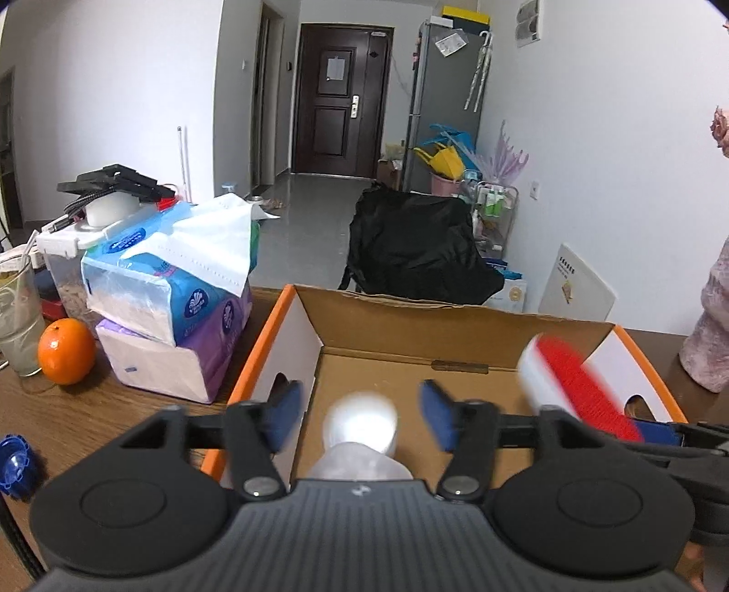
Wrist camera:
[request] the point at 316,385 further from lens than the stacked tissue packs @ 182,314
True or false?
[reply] True
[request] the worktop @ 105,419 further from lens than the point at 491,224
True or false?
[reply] False
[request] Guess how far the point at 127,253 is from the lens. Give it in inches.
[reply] Approximately 7.6 inches.
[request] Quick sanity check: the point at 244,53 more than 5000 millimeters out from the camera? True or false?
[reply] False
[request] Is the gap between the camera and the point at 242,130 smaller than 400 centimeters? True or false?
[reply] True
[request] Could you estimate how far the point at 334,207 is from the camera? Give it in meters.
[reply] Approximately 3.158 meters.
